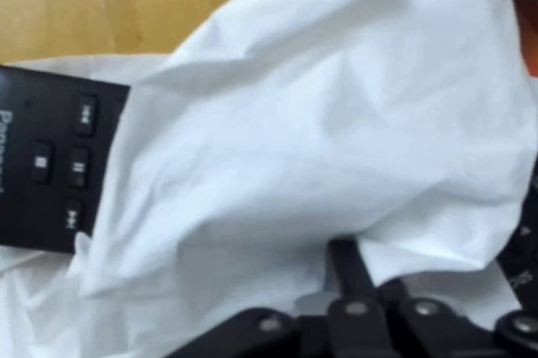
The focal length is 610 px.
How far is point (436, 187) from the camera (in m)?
0.157
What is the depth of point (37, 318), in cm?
17.9
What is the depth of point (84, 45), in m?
0.190
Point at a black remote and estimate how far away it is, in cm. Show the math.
Pixel: (32, 124)
Opposite edges: (14, 246), (42, 72)
Span in the image = sqrt((42 - 14)^2 + (246 - 72)^2) = 176 px
True span: about 4.9 cm
Depth = focal length * true span / span in the image = 610 * 4.9 / 176 = 17.0 cm
